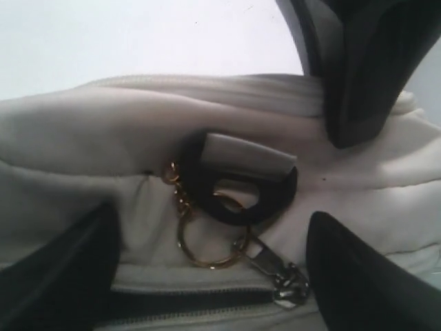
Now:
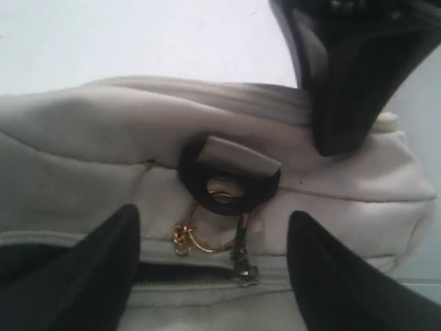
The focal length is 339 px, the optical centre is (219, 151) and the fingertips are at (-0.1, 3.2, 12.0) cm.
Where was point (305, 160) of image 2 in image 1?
[323, 153]
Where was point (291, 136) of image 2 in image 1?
[303, 129]
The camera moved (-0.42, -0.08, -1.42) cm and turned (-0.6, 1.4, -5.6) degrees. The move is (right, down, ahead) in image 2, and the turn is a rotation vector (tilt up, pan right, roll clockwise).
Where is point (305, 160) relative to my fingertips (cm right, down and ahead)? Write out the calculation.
Same point in image 1: (323, 153)
Lens distortion: small
Corrected for the turn = (323, 153) rotated by (0.6, -1.4, 5.6) degrees = (313, 159)
Shift in x = 313 - 305 = 8 px, too small to triangulate
Estimated depth ≈ 15.6 cm
Right of the camera = (x - centre x) * depth / focal length = (305 - 219) * 15.6 / 339 = 4.0 cm
Down from the camera = (y - centre y) * depth / focal length = (160 - 151) * 15.6 / 339 = 0.4 cm
From the fingertips = (right, down, depth) - fingertips = (4.0, 0.4, 15.6) - (-0.1, 3.2, 12.0) = (4.1, -2.8, 3.6) cm
Between the fingers? no
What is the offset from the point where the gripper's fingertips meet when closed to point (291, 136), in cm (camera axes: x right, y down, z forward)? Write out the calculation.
Same point in image 1: (303, 129)
Lens distortion: small
Corrected for the turn = (303, 129) rotated by (0.6, -1.4, 5.6) degrees = (296, 133)
Shift in x = 296 - 291 = 5 px, too small to triangulate
Estimated depth ≈ 14.7 cm
Right of the camera = (x - centre x) * depth / focal length = (291 - 219) * 14.7 / 339 = 3.1 cm
Down from the camera = (y - centre y) * depth / focal length = (136 - 151) * 14.7 / 339 = -0.7 cm
From the fingertips = (right, down, depth) - fingertips = (3.1, -0.7, 14.7) - (-0.1, 3.2, 12.0) = (3.2, -3.9, 2.7) cm
Between the fingers? no
